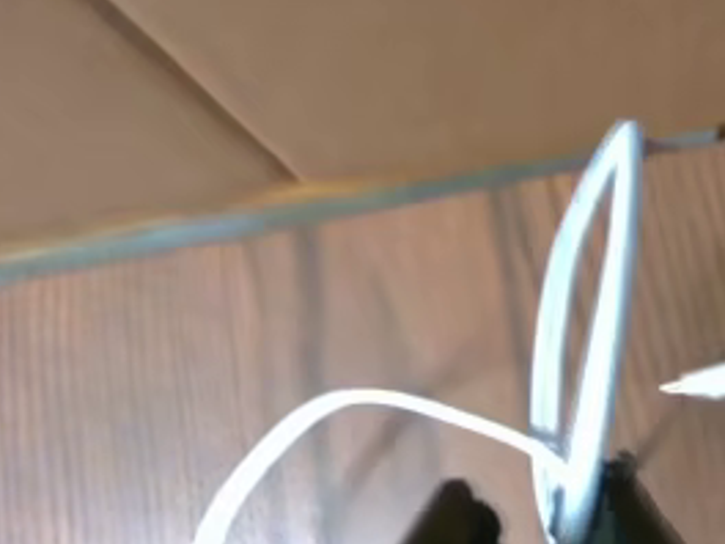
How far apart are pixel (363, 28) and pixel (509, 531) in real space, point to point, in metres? 0.162 m.
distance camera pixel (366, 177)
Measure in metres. 0.318 m.
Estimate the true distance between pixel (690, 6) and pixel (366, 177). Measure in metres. 0.135 m.
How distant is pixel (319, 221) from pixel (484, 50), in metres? 0.109 m.
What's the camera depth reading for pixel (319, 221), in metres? 0.326 m.
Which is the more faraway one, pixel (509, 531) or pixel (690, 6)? Pixel (509, 531).
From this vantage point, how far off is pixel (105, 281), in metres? 0.341 m.
